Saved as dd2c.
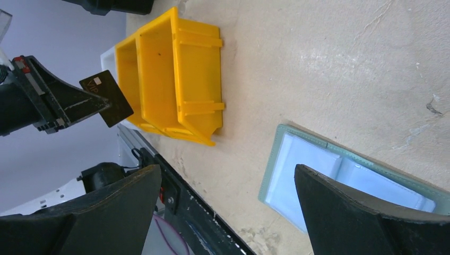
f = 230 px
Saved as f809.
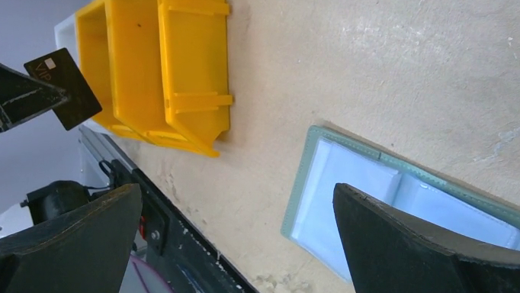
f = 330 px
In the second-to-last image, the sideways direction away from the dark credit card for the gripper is right.
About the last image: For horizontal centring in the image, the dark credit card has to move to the right.
